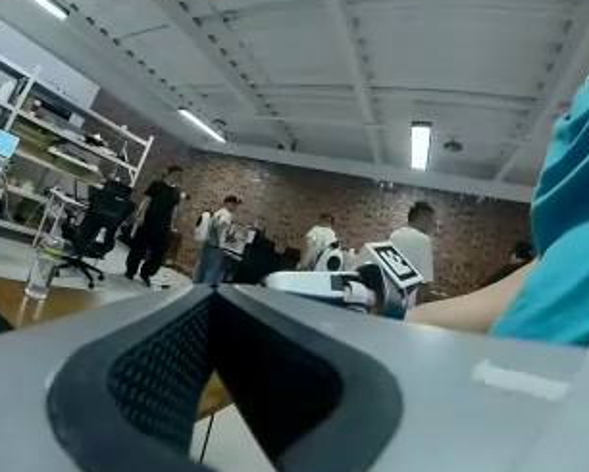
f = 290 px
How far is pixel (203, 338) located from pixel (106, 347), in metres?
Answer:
approx 0.043 m
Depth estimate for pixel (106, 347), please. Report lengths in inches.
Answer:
It's roughly 2.6 in from the lens.
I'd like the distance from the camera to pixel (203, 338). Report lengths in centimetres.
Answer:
About 10.5 cm from the camera.
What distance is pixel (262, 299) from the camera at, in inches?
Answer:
Around 4.1 in.
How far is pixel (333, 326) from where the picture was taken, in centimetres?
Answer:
Somewhere near 8.9 cm.
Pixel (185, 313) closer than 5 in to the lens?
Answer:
yes
